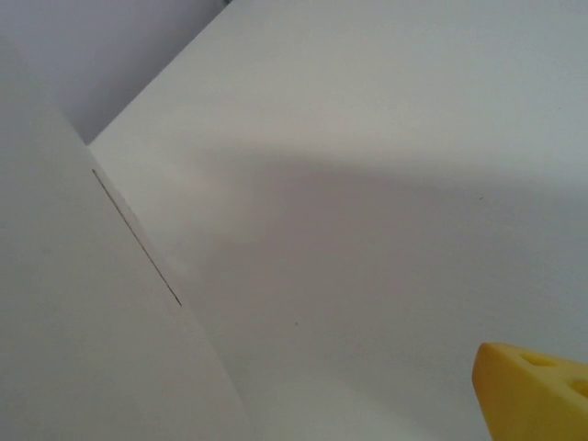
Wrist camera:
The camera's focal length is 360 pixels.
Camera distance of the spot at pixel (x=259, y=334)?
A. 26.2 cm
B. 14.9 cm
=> A
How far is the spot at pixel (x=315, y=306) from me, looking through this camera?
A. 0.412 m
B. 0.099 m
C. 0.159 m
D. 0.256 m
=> D
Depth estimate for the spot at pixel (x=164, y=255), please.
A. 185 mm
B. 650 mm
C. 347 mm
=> C
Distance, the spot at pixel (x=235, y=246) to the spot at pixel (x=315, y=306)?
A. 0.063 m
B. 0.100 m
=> B
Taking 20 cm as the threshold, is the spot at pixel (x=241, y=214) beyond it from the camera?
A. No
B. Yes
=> B
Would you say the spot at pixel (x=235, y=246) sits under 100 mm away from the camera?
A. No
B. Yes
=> A
